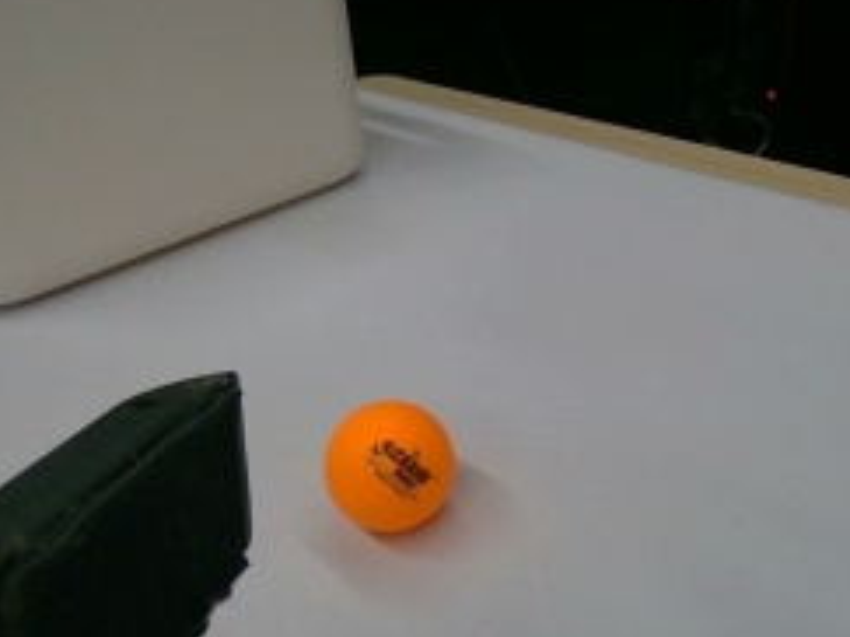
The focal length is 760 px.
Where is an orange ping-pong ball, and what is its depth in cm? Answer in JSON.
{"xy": [390, 453], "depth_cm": 21.6}
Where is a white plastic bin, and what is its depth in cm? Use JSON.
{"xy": [82, 82], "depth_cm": 34.0}
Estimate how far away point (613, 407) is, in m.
0.278
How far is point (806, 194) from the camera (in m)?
0.452
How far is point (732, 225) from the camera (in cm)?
39.1
